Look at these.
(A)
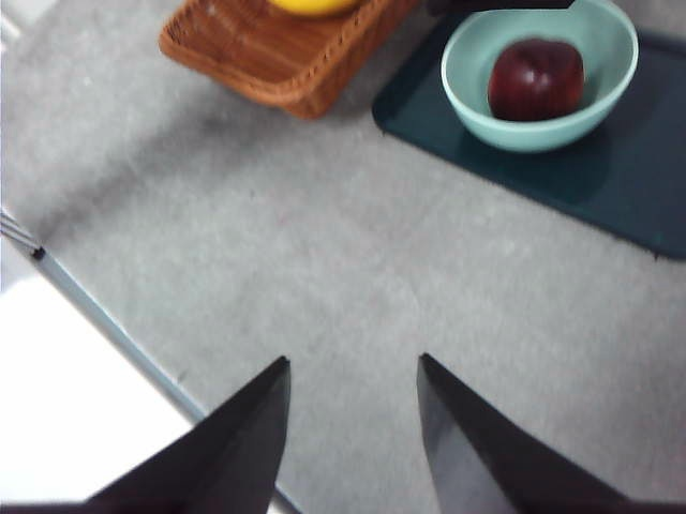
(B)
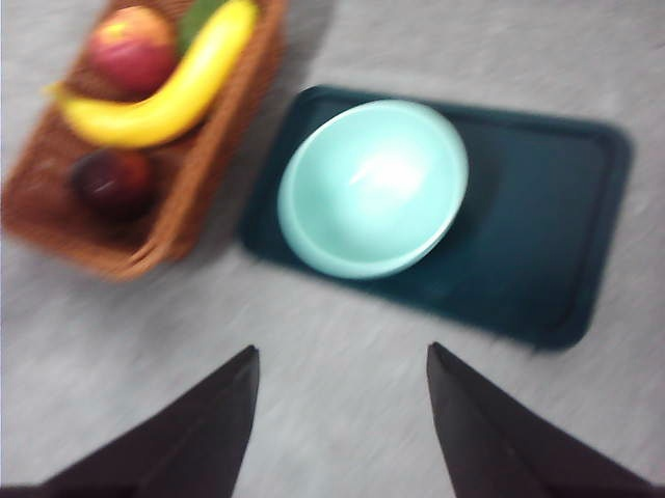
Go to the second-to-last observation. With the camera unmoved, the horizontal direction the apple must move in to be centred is left.
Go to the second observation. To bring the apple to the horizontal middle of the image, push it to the right.
